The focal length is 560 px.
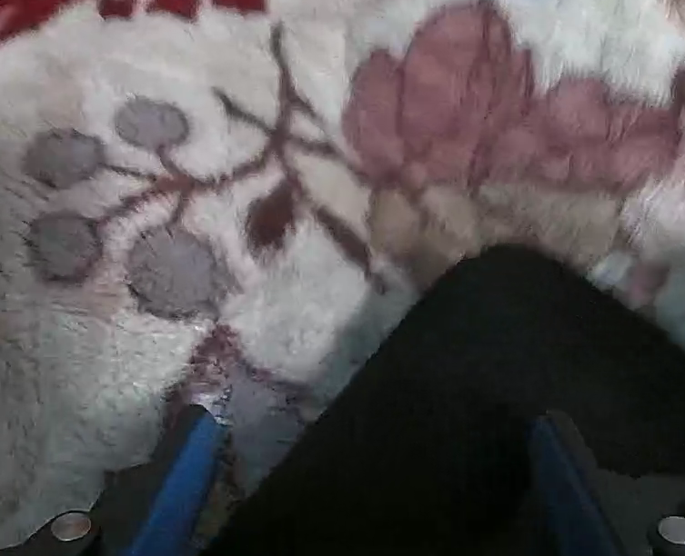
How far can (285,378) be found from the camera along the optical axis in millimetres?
142

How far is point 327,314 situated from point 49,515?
0.094m

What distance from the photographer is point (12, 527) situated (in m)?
0.094

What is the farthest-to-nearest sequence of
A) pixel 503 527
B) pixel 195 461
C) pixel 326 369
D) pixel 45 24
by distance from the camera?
1. pixel 45 24
2. pixel 326 369
3. pixel 503 527
4. pixel 195 461

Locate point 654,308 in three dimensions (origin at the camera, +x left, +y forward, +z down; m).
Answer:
(-0.126, 0.202, 0.012)

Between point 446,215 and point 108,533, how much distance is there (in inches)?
6.73

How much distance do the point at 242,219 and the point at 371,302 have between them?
47 mm

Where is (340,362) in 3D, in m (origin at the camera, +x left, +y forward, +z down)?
(0.001, 0.153, 0.023)

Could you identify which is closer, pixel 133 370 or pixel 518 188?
pixel 133 370

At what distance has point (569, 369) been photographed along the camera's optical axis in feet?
0.489

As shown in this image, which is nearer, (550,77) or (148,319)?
(148,319)

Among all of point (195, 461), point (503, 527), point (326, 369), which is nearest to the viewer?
point (195, 461)

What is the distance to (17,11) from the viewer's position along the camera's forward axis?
0.560 ft

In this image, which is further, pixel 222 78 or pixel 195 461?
pixel 222 78

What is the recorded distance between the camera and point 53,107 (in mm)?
154

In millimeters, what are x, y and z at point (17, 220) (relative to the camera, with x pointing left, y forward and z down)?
(86, 129, -15)

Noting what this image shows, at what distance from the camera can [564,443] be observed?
0.329 feet

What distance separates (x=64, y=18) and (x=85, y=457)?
0.165 m

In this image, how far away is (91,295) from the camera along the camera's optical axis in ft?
0.425

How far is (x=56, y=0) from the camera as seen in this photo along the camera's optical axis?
184 millimetres

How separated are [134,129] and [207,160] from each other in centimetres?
2.6

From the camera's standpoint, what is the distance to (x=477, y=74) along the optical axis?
0.203 metres

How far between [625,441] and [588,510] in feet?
0.239
